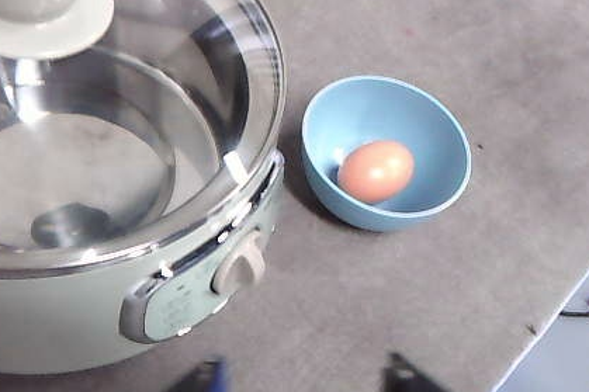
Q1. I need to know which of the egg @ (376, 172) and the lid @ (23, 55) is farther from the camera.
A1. egg

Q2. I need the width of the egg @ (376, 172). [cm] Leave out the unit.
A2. 5.0

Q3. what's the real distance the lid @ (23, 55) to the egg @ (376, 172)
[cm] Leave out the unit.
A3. 23.0

